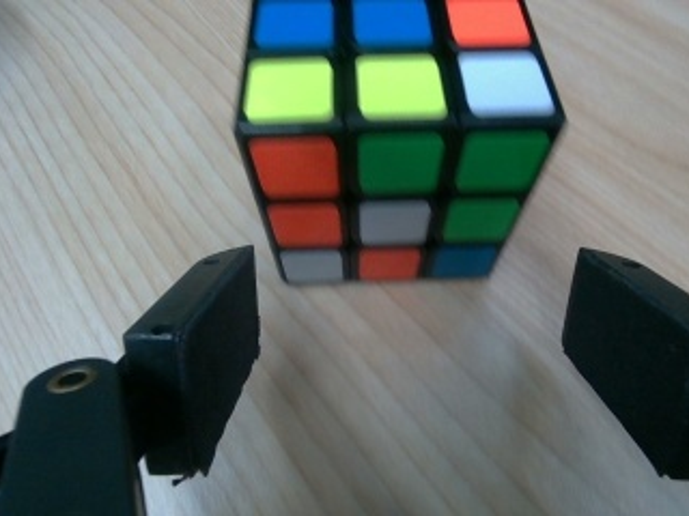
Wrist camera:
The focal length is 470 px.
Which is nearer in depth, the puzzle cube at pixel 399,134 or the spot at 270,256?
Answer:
The puzzle cube at pixel 399,134.
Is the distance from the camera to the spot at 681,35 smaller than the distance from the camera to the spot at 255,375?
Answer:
No.
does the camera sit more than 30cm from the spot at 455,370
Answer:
No.
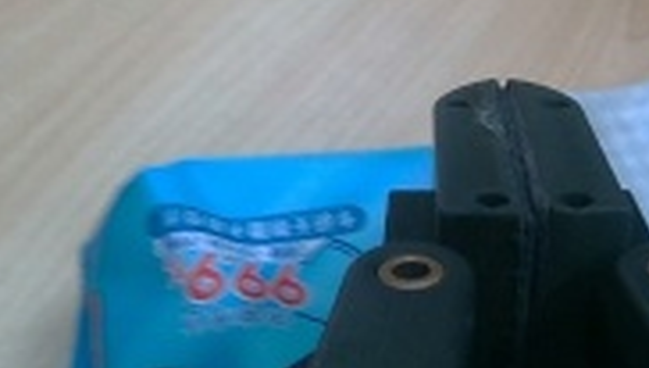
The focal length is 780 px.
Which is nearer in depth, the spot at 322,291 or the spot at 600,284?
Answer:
The spot at 600,284.
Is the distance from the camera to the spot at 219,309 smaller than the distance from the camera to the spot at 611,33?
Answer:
Yes.
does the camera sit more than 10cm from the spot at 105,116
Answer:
Yes.
